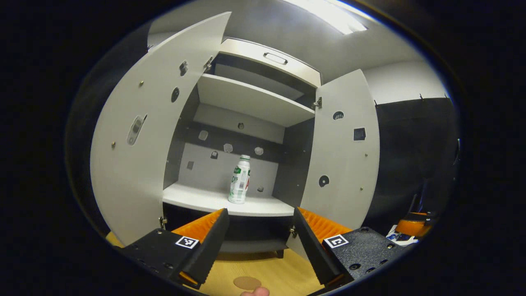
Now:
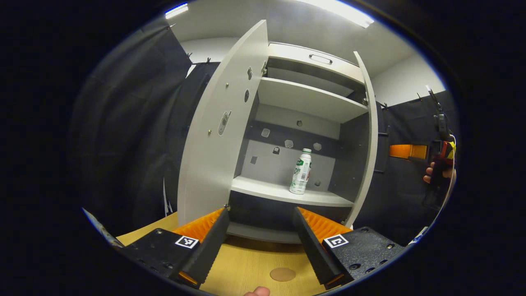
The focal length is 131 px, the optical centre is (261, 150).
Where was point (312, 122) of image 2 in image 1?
[254, 125]
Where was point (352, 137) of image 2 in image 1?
[297, 142]
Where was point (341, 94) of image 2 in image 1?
[289, 97]
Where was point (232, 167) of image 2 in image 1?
[161, 176]
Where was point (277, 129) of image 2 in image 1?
[216, 132]
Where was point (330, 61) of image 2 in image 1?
[285, 62]
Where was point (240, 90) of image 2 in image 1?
[165, 88]
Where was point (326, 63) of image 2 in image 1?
[281, 63]
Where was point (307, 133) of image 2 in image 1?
[249, 137]
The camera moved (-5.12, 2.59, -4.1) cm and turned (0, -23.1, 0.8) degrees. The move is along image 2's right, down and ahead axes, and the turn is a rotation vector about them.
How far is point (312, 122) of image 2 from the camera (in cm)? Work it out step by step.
Same point in image 1: (254, 125)
Lens distortion: too large to triangulate
Depth ≈ 67.2 cm
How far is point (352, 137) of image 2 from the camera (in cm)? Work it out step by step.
Same point in image 1: (297, 142)
Lens distortion: too large to triangulate
Depth ≈ 51.9 cm
